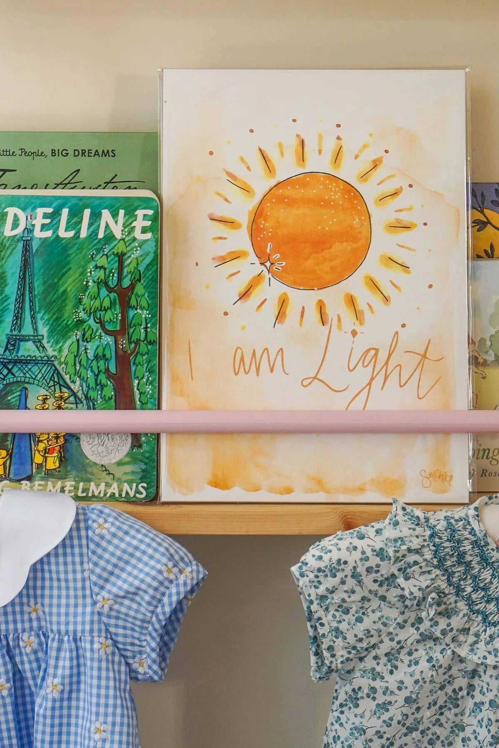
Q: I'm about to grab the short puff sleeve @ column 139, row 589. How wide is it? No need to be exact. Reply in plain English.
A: The width across the short puff sleeve @ column 139, row 589 works out to 7 cm.
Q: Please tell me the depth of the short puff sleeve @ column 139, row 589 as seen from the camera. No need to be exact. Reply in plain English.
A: The range from the camera to the short puff sleeve @ column 139, row 589 is 60 cm.
